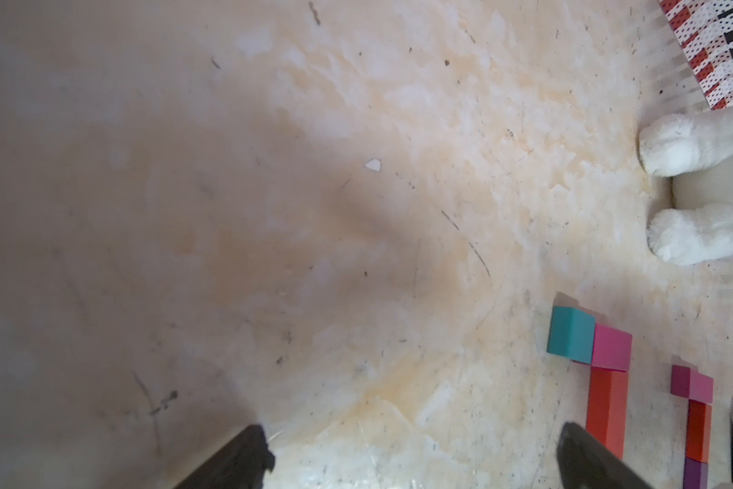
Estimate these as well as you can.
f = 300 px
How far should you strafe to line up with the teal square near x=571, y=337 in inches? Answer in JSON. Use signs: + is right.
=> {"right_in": 4.0}
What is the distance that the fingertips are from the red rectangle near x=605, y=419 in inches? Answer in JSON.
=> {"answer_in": 7.7}
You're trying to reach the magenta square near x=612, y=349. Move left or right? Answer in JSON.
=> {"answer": "right"}
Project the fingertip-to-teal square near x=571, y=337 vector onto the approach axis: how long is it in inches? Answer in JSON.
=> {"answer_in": 3.6}
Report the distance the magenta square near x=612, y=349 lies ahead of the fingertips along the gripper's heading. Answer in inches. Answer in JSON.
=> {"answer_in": 4.4}
